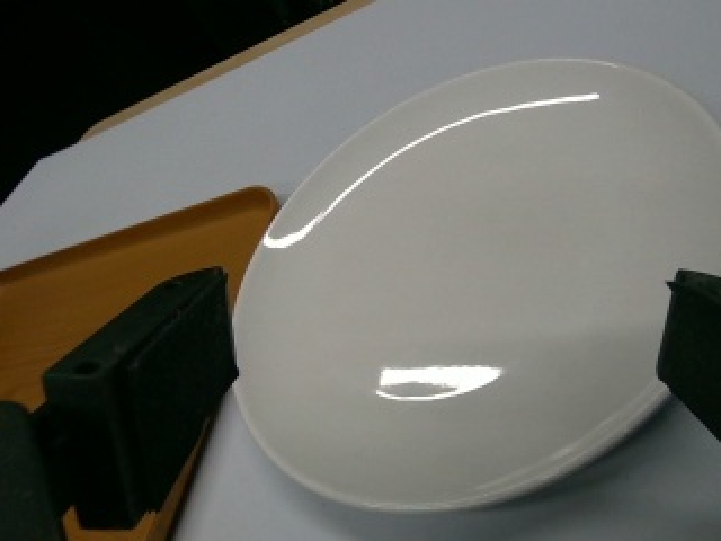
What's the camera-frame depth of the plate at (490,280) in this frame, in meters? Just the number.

0.18

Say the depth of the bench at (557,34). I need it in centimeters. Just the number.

26

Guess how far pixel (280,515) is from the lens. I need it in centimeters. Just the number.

18

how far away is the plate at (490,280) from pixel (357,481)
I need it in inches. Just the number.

3

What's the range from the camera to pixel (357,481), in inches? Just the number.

6

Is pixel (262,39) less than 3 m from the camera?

yes

